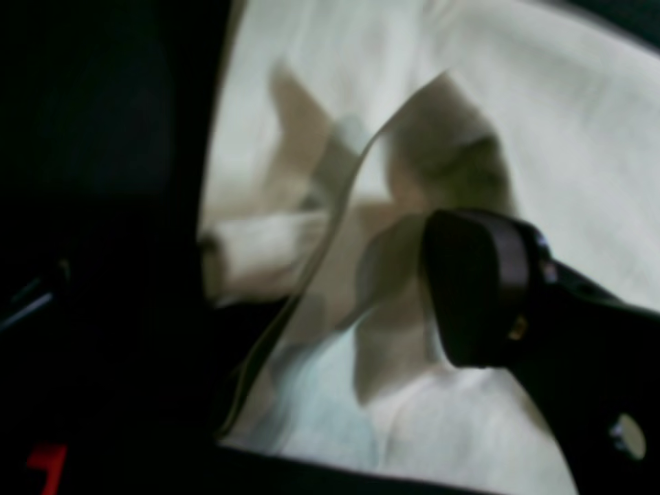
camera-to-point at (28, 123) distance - 10.8 cm
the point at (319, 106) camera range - 11.1 cm
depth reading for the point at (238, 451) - 13.7 cm
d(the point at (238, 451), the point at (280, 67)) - 13.3 cm
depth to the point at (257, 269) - 11.0 cm
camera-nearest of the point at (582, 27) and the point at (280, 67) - The point at (280, 67)
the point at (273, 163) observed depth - 10.9 cm
